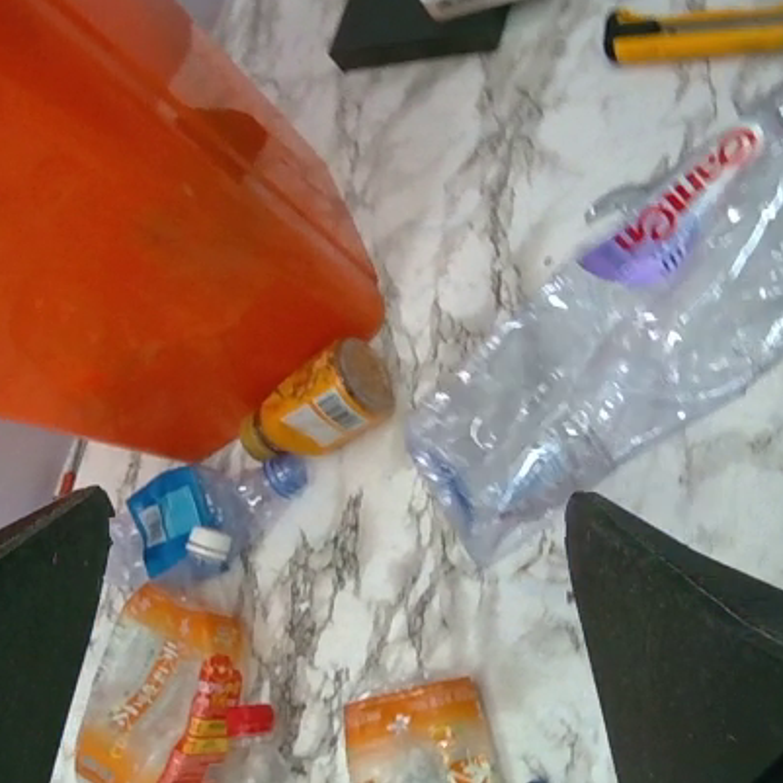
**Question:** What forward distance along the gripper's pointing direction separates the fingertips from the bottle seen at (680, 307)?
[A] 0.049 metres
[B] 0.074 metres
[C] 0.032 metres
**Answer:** B

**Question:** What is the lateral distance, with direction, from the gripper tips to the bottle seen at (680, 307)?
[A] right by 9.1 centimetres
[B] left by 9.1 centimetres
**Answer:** A

